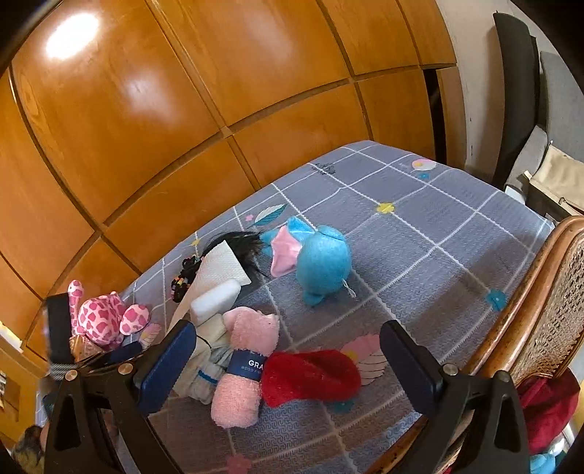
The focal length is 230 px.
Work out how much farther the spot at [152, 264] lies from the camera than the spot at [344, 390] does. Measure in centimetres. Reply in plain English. Relative to the camera, the spot at [152, 264] is deeper than the spot at [344, 390] by 36.2 cm.
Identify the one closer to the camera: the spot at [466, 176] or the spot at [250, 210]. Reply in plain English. Between the spot at [466, 176] and the spot at [250, 210], the one more in the foreground is the spot at [466, 176].
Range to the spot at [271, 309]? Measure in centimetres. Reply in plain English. The camera sees the spot at [271, 309] at a depth of 28.3 cm.
